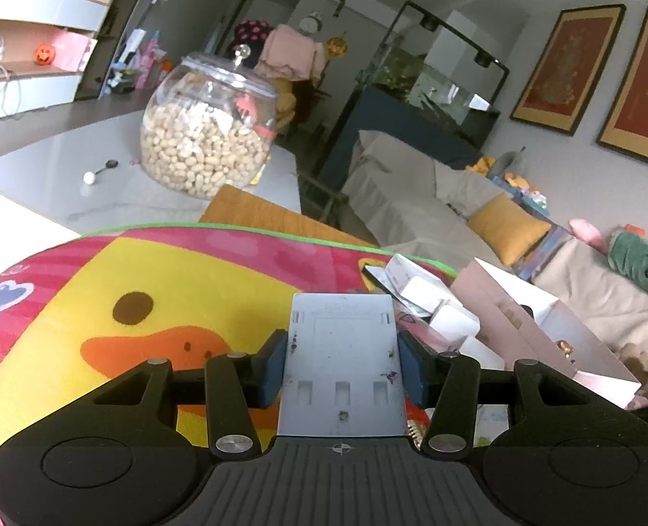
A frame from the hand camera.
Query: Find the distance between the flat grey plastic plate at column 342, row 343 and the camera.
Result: 130mm.
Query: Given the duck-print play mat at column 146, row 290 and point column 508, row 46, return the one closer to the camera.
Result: The duck-print play mat at column 146, row 290.
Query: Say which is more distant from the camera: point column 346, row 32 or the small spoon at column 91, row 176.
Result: Point column 346, row 32.
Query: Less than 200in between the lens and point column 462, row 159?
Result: Yes.
